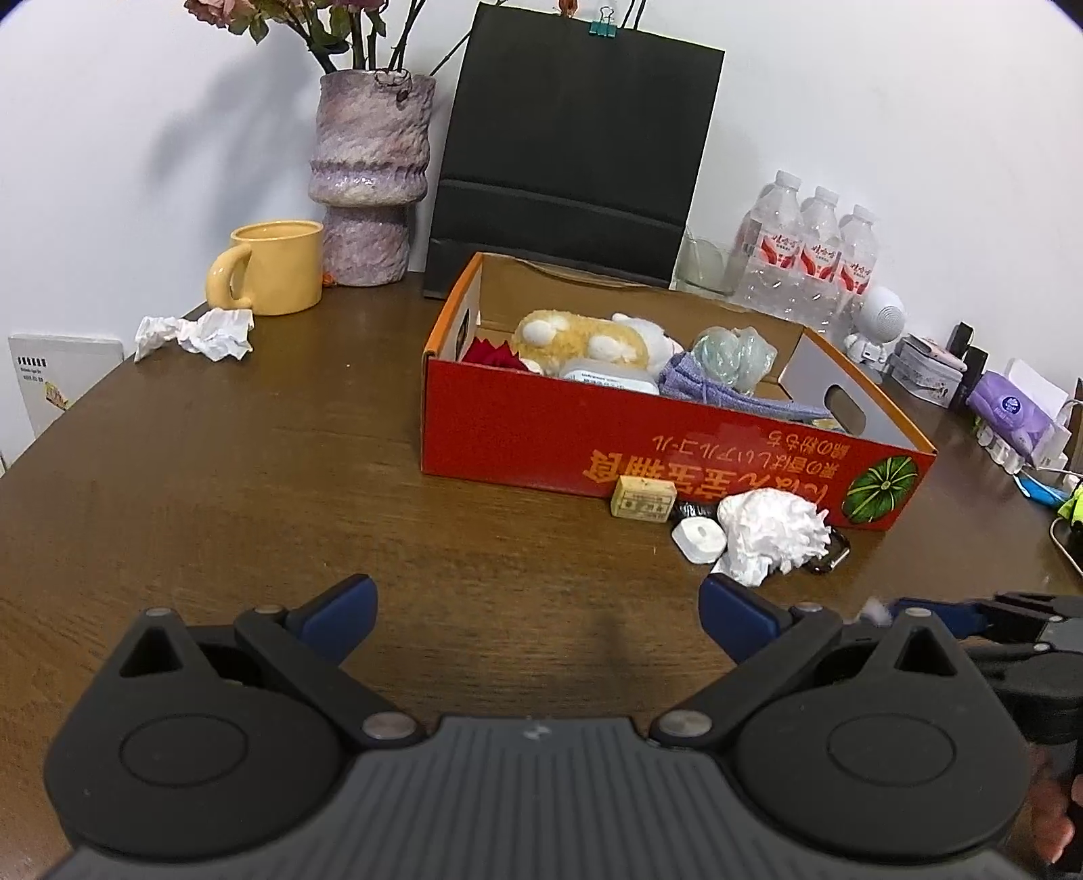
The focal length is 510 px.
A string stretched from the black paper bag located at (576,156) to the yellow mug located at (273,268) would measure 0.307 m.
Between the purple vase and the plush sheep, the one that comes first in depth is the plush sheep.
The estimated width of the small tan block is 0.024 m.
